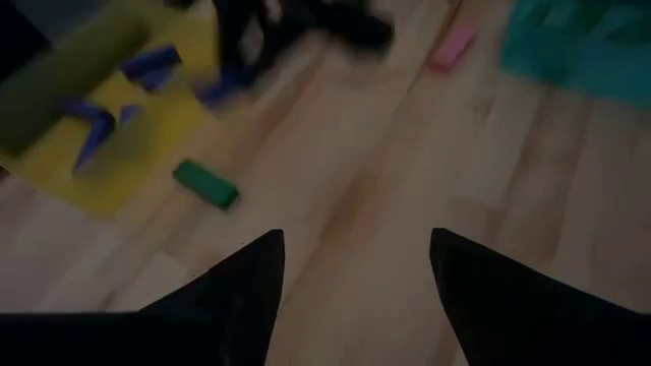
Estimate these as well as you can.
The estimated width of the green block at pixel (x=218, y=192) is 0.026 m.
The pink block at pixel (x=460, y=39) and the green block at pixel (x=218, y=192) sit about 0.354 m from each other.
The green block at pixel (x=218, y=192) lies at roughly 0.336 m from the camera.
